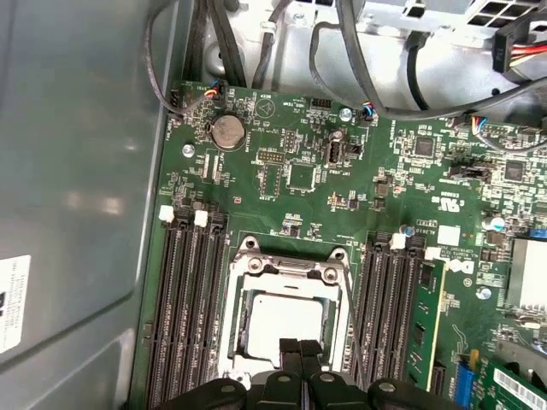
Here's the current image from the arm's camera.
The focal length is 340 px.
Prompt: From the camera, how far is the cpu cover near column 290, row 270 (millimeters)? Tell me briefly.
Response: Estimated at 205 millimetres.

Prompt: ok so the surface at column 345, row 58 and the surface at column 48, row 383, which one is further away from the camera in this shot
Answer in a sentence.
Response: The surface at column 345, row 58 is further.

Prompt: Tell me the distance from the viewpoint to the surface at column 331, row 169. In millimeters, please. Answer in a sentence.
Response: The camera is 212 millimetres from the surface at column 331, row 169.

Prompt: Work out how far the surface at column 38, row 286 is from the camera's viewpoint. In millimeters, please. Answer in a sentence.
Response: It's 117 millimetres away.

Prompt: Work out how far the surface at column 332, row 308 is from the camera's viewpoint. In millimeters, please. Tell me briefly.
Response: Approximately 208 millimetres.

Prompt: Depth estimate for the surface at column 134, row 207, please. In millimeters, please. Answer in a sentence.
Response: The depth is 190 millimetres.

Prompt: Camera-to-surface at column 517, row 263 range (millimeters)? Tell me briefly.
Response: Maybe 203 millimetres.

